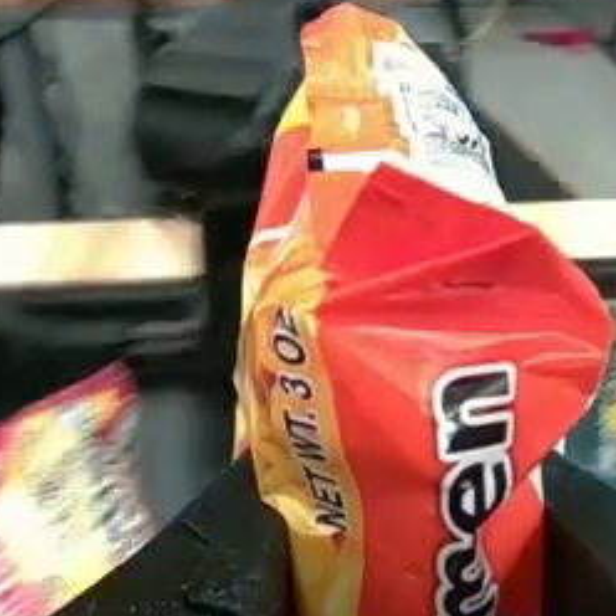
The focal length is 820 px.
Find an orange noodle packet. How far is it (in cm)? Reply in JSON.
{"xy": [425, 321], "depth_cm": 7.2}
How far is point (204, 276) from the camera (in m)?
0.427
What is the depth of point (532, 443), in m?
0.074
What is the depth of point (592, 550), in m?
0.070
